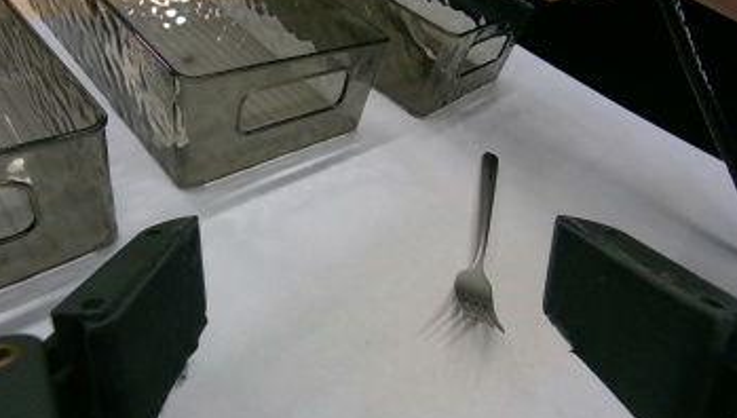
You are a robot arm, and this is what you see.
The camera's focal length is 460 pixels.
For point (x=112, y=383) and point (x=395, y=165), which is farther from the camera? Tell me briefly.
Point (x=395, y=165), it's more distant.

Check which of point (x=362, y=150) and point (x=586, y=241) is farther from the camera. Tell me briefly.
Point (x=362, y=150) sits farther back.

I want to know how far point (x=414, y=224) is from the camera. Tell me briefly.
Around 30.2 cm.

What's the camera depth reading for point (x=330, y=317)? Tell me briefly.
23.5 cm.

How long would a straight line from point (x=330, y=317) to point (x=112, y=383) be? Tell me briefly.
17.7 cm or so.

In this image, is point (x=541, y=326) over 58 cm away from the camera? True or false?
false

